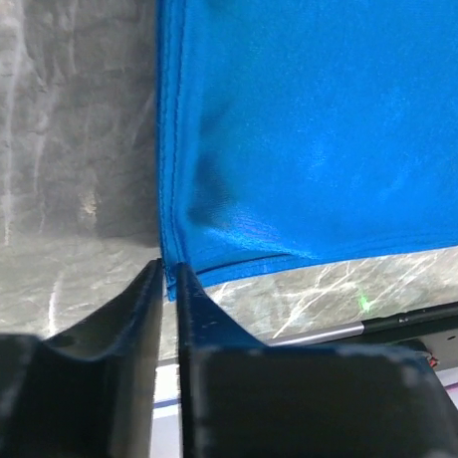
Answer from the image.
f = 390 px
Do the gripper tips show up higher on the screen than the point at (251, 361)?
yes
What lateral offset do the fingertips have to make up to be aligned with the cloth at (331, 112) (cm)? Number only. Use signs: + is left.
-5.3
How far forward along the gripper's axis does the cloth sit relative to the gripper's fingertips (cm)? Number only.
2.6
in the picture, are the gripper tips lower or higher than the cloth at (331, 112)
lower
